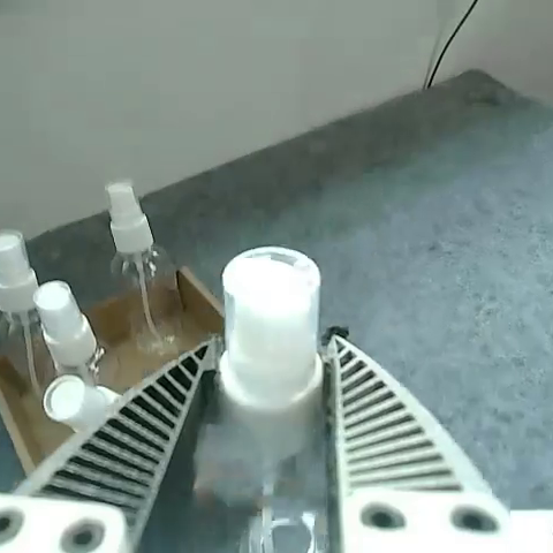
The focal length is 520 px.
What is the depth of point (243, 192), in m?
0.521
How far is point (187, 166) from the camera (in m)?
0.535
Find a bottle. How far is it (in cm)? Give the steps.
Pixel: (143, 271)
Endpoints: (113, 279), (170, 259)
Apparent size = √((170 − 113)² + (279 − 259)²) = 60 px
Actual size ≈ 3.8 cm
Depth = focal length × actual size / apparent size = 520 × 3.8 / 60 = 32.9 cm
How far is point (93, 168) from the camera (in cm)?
47.8
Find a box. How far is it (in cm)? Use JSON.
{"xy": [5, 380], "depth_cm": 35.1}
